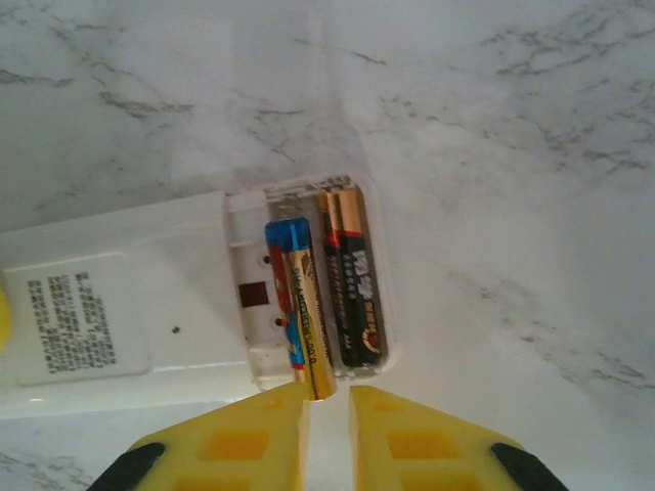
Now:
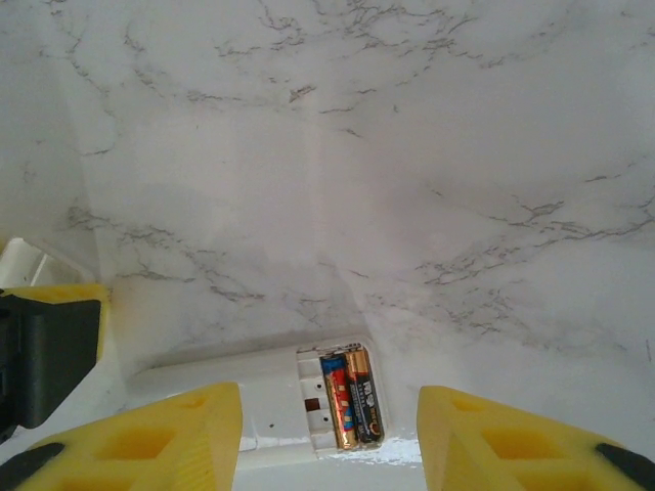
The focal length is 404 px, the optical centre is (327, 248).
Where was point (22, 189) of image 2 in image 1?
out of view
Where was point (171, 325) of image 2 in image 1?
[36, 165]
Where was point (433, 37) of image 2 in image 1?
out of view
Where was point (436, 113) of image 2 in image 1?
out of view
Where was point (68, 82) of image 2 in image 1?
out of view
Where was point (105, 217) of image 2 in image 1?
out of view
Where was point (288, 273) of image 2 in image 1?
[236, 62]
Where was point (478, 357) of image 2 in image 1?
[595, 219]
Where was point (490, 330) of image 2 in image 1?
[626, 166]
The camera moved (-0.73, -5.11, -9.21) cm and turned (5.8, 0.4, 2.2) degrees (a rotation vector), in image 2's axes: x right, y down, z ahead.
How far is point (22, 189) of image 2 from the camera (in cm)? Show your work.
Same point in image 1: out of view, so can't triangulate
Depth by eye: about 23.3 cm
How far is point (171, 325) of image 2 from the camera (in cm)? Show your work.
Same point in image 1: (36, 165)
Lens distortion: small
Without the rotation = (36, 165) rotated by (-5.8, -0.4, -2.2) degrees = (34, 218)
Shift in x = 34 - 171 = -137 px
Pixels from centre = 34 - 327 = -293 px
Depth = (focal length * move right - pixels from centre * move ahead) / shift = (404 * (-0.73) - (-293) * (-9.21)) / (-137) = (-294.92 - 2698.53) / (-137) = -2993.45 / (-137) = 21.8 cm
